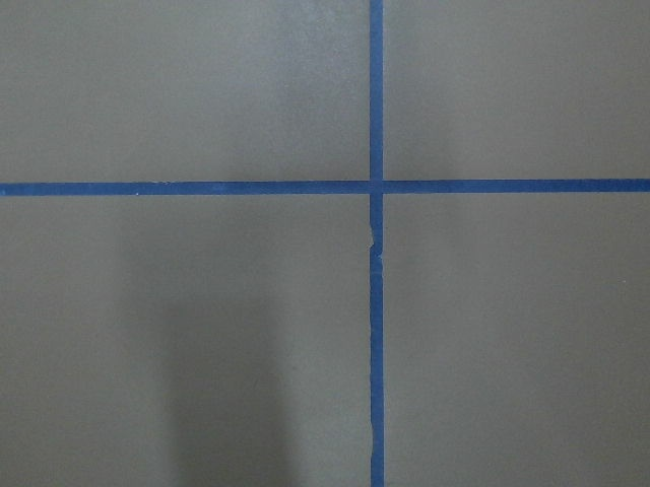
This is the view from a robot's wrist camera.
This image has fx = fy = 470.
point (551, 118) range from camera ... 36.0 centimeters
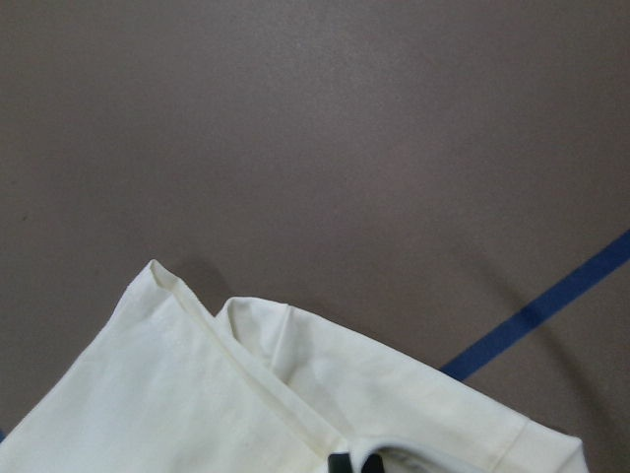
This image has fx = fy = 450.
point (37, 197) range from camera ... 23.8 centimeters
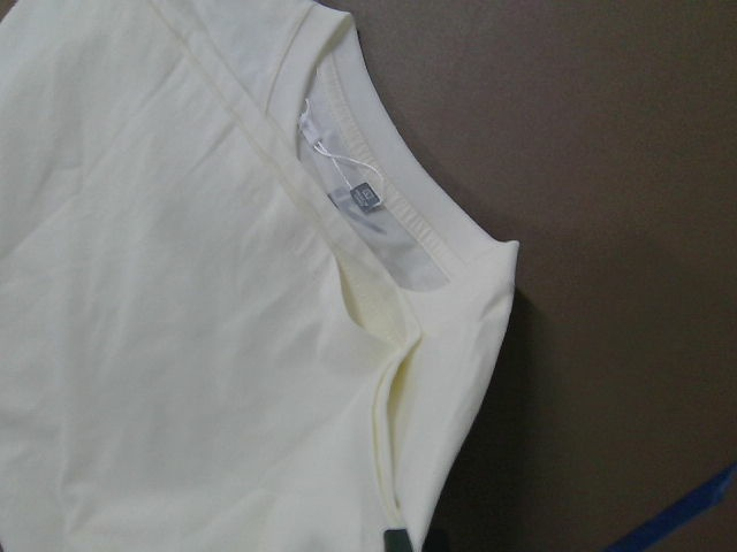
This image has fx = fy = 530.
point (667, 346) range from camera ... 25.1 centimeters
